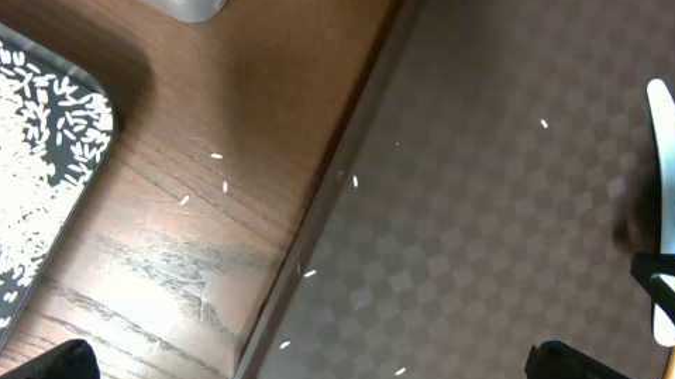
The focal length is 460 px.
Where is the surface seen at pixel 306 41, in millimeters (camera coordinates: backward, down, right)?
(-243, -78, -17)

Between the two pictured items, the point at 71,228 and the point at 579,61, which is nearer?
the point at 71,228

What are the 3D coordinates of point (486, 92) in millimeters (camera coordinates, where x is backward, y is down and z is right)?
(-266, -55, 84)

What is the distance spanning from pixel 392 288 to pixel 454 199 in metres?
0.063

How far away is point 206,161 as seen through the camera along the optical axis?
23.8 centimetres

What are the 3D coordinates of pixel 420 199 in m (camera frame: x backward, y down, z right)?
(-0.264, 0.006, 0.047)

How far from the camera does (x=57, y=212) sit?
0.722ft

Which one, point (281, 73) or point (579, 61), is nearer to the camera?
point (281, 73)

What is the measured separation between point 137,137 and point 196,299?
0.300 feet

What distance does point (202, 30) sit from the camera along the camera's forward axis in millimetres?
231

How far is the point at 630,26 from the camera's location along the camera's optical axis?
0.281 metres

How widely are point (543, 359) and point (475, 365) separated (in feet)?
0.686

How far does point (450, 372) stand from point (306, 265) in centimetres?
11.5

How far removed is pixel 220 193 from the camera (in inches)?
9.49

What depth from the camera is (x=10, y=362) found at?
8.92 inches

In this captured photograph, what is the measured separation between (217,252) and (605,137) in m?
0.240

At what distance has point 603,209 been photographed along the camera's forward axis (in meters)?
0.291

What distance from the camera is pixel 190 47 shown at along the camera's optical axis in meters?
0.231

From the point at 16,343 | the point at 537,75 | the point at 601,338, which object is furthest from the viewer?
the point at 601,338

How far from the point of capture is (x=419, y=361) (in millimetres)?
275

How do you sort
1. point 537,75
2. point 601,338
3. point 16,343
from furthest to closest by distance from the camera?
point 601,338, point 537,75, point 16,343

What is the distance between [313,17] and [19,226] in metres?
0.182
